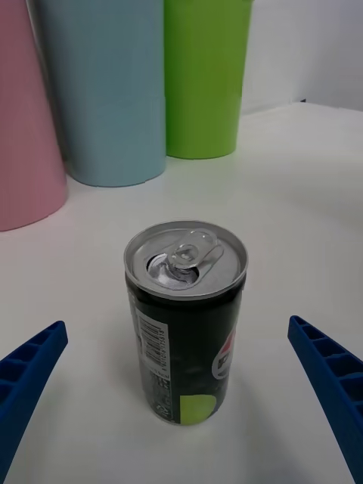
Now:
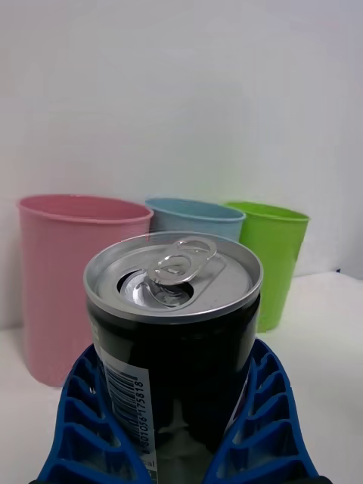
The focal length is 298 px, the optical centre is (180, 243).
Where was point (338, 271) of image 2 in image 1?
[303, 101]
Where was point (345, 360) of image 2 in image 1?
[305, 165]
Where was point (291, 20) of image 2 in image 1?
out of view
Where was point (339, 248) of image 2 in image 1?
[303, 70]
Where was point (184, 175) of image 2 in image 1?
out of view
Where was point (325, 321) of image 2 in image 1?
[286, 140]
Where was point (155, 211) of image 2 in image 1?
out of view
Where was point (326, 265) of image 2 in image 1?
[289, 94]
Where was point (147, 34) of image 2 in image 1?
out of view
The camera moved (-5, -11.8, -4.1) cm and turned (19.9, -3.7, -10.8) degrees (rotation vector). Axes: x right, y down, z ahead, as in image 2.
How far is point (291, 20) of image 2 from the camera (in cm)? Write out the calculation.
In image 1: out of view, so can't triangulate
Estimated depth: about 56.0 cm
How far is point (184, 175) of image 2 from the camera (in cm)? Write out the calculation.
In image 1: out of view, so can't triangulate
Estimated depth: about 55.0 cm
